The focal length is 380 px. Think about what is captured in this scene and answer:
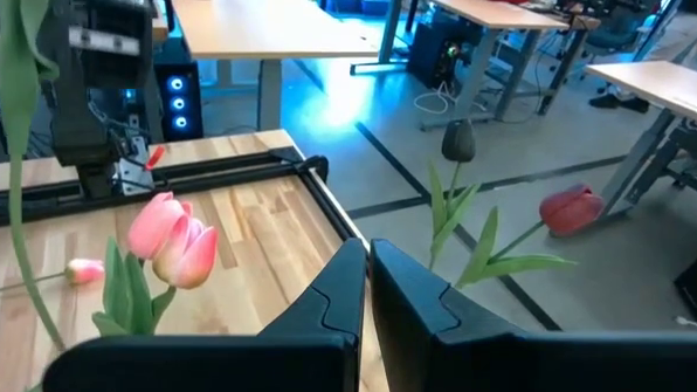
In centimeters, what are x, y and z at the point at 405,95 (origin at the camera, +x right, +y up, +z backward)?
(49.9, 89.0, -337.3)

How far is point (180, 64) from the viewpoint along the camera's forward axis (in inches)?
79.71

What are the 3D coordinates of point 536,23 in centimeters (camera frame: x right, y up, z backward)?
(119.7, 109.7, -243.1)

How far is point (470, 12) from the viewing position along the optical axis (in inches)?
94.66

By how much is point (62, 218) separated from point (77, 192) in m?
0.06

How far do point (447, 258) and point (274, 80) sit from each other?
1.19 meters

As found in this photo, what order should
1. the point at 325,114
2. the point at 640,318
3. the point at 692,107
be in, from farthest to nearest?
the point at 325,114
the point at 640,318
the point at 692,107

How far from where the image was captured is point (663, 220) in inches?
94.69

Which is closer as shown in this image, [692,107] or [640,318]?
[692,107]

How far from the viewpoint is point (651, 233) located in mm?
2278

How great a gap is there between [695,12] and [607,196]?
2612 millimetres

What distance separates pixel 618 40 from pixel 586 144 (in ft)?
3.80

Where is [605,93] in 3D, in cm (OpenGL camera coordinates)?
(267.9, 107.4, -399.8)

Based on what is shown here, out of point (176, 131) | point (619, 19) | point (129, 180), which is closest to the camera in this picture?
point (129, 180)

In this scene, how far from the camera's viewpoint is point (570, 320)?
169.5cm

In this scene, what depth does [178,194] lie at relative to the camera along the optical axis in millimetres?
707

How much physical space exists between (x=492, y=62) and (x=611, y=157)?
1202mm

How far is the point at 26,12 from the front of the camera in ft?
0.53

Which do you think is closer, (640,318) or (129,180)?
(129,180)

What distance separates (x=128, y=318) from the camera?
25.3cm

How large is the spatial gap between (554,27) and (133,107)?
262.8cm

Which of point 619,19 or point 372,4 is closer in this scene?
point 619,19

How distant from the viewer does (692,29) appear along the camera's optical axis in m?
3.44
